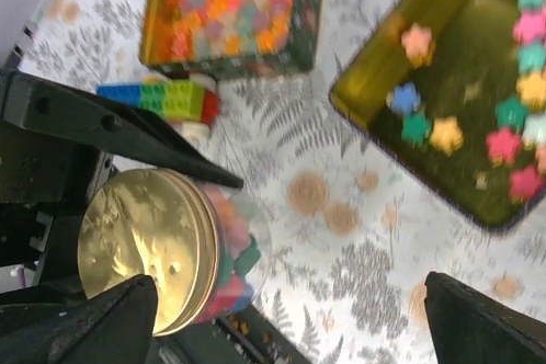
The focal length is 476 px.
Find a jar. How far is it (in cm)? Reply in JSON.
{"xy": [149, 249], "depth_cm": 22.4}
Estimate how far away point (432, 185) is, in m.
0.38
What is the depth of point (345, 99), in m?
0.38
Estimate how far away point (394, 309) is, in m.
0.39
